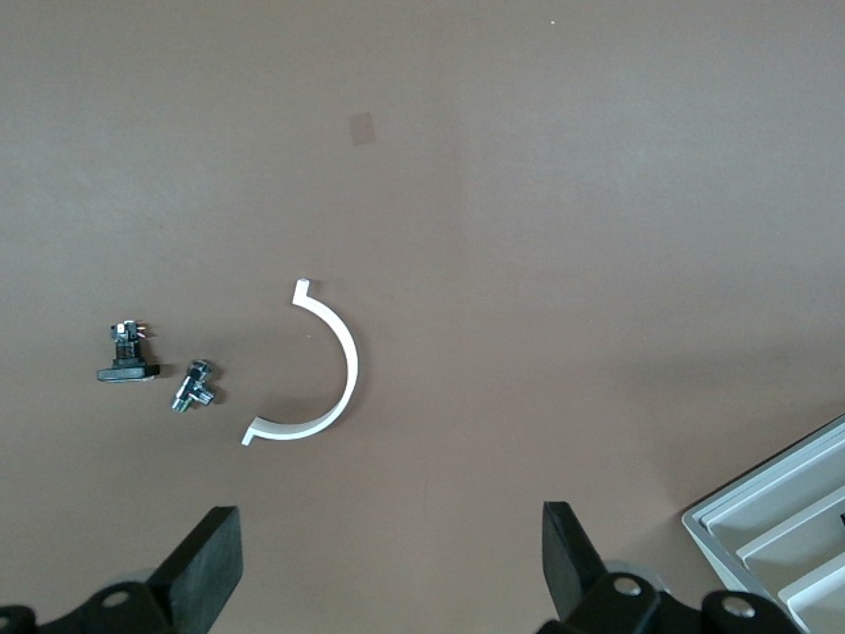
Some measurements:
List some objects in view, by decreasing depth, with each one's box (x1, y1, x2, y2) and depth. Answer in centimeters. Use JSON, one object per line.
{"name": "white curved plastic strip", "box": [242, 279, 359, 445], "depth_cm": 56.2}
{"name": "black electronic component", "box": [96, 321, 160, 383], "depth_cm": 54.5}
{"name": "white compartment tray", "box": [683, 416, 845, 634], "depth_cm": 50.7}

